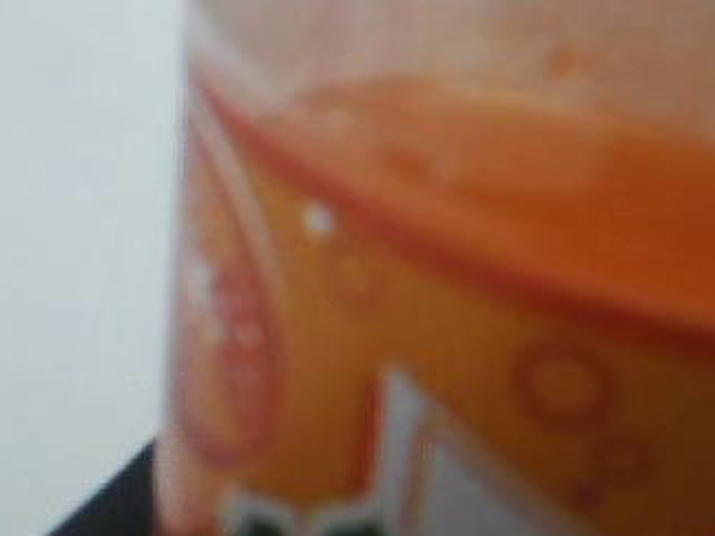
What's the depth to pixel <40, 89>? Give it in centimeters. 44.1 centimeters
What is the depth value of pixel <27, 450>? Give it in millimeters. 273 millimeters
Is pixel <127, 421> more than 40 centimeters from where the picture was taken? no
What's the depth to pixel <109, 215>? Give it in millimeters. 366 millimeters
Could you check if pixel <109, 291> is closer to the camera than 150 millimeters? no
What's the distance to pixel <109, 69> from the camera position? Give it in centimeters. 46.4 centimeters
